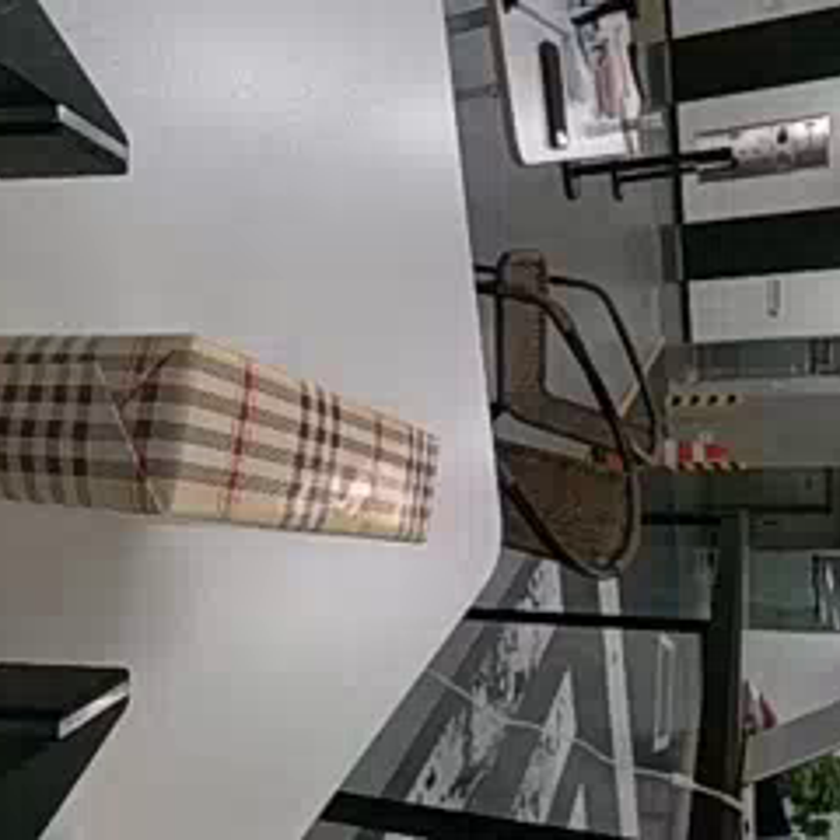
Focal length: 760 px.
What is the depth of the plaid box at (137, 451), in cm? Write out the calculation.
Actual size ≈ 2.9 cm
Opposite edges: (131, 513), (149, 339)
Apparent size = √((149 − 131)² + (513 − 339)²) = 175 px
Distance = focal length × actual size / apparent size = 760 × 2.9 / 175 = 12.6 cm
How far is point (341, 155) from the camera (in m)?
0.38
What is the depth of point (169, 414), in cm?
12.2
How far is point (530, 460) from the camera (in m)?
1.65
